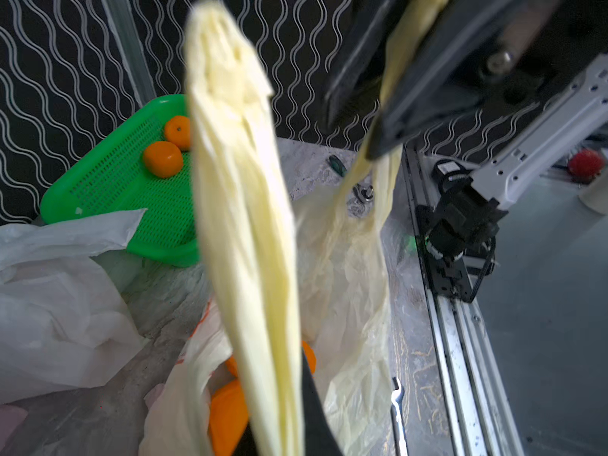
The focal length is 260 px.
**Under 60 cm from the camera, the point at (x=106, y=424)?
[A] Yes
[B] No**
A

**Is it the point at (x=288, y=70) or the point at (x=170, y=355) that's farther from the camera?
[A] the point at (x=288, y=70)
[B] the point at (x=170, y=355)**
A

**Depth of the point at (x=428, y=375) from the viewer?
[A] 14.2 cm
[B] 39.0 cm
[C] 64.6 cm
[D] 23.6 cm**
B

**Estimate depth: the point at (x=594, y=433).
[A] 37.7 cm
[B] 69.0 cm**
A

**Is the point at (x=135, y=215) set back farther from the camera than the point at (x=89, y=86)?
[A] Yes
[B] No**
B

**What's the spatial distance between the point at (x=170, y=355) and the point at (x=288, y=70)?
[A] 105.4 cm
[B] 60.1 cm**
B

